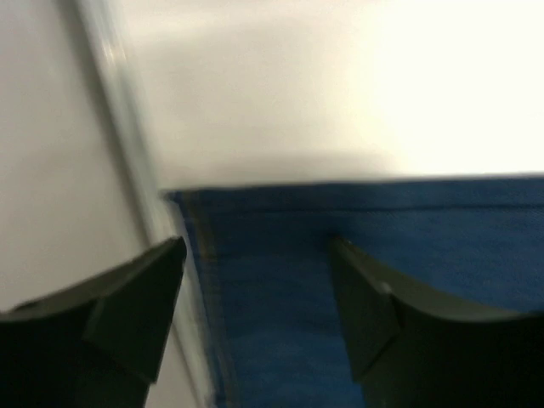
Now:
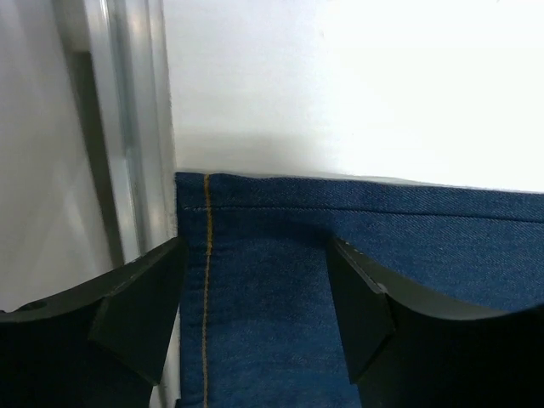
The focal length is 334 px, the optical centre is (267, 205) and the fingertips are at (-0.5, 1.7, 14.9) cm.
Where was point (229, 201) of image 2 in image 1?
[224, 209]
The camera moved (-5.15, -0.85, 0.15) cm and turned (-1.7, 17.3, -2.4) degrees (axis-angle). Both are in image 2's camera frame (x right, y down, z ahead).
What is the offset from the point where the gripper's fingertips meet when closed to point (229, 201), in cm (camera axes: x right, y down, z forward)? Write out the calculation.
Same point in image 1: (224, 209)
Lens distortion: small
Corrected for the turn = (224, 209) rotated by (1.7, -17.3, 2.4) degrees = (114, 195)
Parallax in x = 114 - 229 = -115 px
Pixels from centre = 114 - 267 = -153 px
Depth = (focal length × move right - pixels from centre × move ahead) / parallax = (334 × (-5.15) - (-153) × 0.15) / (-115) = (-1720.1 - (-22.95)) / (-115) = -1697.15 / (-115) = 14.8 cm
Right of the camera = (x - centre x) × depth / focal length = (229 - 267) × 14.8 / 334 = -1.7 cm
Down from the camera = (y - centre y) × depth / focal length = (201 - 205) × 14.8 / 334 = -0.2 cm
Offset = (right, down, depth) - fingertips = (-1.7, -0.2, 14.8) - (-0.5, 1.7, 14.9) = (-1.2, -1.9, -0.1) cm
Between the fingers? maybe
